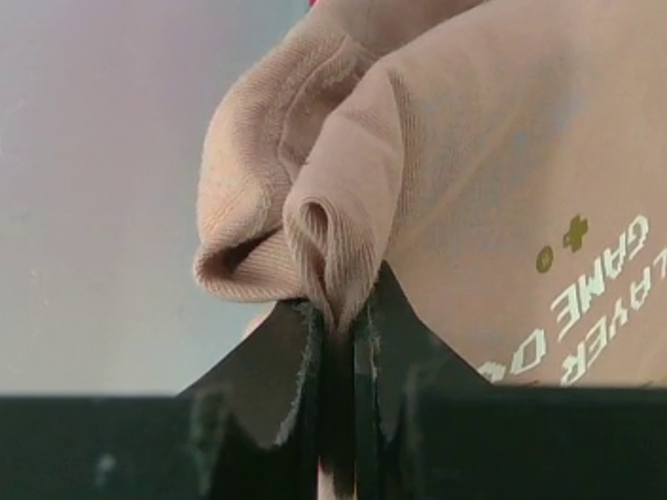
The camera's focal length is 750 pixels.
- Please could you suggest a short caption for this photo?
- Gripper pinching pale pink printed fabric
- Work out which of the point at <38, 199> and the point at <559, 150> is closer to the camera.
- That's the point at <559, 150>.
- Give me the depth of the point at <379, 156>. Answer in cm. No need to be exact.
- 13 centimetres from the camera.
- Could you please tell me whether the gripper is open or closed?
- Nearly closed, pinching fabric
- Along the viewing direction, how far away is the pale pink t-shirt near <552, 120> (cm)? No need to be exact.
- The camera is 16 centimetres from the pale pink t-shirt near <552, 120>.
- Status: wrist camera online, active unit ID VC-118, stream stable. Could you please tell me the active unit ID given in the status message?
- The active unit ID is VC-118.
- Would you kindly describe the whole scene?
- A dark two-fingered gripper is pinching a fold of pale pinkish-beige fabric, which bunches up above the fingertips. The fabric has pale pixel-style lettering, including the word "GAME", and small olive-coloured symbols printed on it. A plain, smooth greyish surface fills the left side of the view.
